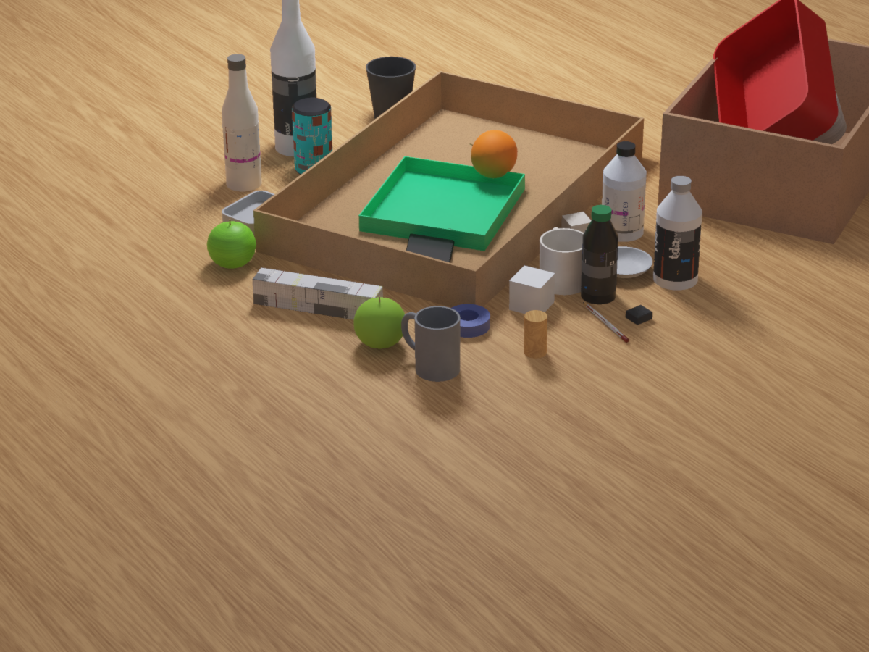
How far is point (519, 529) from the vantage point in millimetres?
2767

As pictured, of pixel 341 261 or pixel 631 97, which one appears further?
pixel 631 97

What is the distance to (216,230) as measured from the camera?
10.918 ft

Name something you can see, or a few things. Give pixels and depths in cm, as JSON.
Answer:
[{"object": "mug", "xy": [434, 343], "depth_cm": 303.8}]

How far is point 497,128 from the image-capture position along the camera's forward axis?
3769 millimetres

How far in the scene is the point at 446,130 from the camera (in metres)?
3.77

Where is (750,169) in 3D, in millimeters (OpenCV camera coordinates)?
(506, -251, 3410)

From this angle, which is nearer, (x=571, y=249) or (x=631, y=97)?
(x=571, y=249)

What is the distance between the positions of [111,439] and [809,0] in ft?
6.40

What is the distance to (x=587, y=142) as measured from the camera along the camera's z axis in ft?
12.18

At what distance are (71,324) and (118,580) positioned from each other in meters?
0.64

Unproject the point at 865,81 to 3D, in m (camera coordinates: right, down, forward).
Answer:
(0.745, -0.422, 3.680)

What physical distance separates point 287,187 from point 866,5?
142.2 cm

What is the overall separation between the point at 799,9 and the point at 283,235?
36.62 inches

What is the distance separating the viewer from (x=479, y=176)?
358.5 cm

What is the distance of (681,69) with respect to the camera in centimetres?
398.2

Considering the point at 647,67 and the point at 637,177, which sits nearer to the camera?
the point at 637,177

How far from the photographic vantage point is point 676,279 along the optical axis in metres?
3.28
